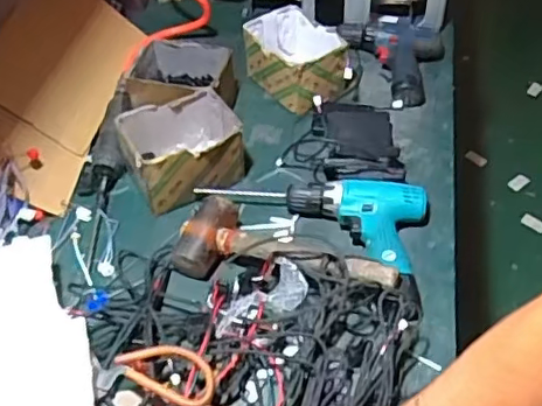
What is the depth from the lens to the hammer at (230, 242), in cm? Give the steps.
Opposite edges: (199, 203), (397, 286)
True size across the view ~ 26.1 cm
Size in pixels = sqrt((397 - 199)**2 + (286 - 203)**2) = 215 px
Focal length ~ 660 px
Distance = focal length * true size / size in pixels = 660 * 26.1 / 215 = 80.1 cm
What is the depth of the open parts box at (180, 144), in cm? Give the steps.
Opposite edges: (129, 169), (241, 122)
True size across the view ~ 16.7 cm
Size in pixels = sqrt((241 - 129)**2 + (169 - 122)**2) = 121 px
Distance = focal length * true size / size in pixels = 660 * 16.7 / 121 = 91.1 cm
